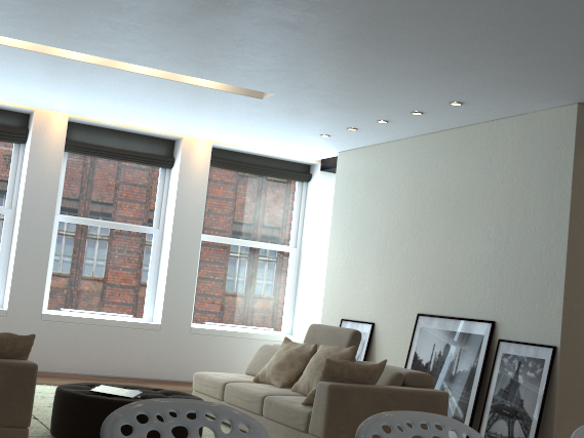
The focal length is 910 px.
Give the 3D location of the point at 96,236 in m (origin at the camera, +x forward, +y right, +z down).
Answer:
(11.12, -2.40, 0.21)

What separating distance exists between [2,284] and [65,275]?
741mm

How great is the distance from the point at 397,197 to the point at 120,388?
4485mm

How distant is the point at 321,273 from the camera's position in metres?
12.1

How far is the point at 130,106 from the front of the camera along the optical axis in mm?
9649

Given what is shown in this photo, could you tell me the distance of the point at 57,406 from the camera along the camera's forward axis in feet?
20.1

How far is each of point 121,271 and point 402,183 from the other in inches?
148

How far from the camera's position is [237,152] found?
470 inches

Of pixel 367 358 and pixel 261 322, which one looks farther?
pixel 261 322

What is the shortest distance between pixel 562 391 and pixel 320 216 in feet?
17.3

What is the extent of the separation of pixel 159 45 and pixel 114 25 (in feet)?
1.72

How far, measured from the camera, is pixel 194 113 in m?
9.68

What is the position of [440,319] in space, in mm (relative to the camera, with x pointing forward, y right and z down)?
(8825, 1430, 967)

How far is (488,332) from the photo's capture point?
815 cm

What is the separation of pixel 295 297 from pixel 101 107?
395cm

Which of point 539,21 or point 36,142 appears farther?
point 36,142

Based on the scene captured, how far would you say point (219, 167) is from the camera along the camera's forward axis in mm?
11834

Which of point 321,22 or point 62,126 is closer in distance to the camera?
point 321,22

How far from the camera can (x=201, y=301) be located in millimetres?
11700

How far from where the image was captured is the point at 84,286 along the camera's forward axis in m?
11.0

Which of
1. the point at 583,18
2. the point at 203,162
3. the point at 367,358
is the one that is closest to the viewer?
the point at 583,18

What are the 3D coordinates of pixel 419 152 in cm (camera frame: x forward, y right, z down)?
(959, 133, -70)

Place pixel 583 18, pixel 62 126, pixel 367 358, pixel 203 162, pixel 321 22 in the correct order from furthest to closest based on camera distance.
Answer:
1. pixel 203 162
2. pixel 62 126
3. pixel 367 358
4. pixel 321 22
5. pixel 583 18
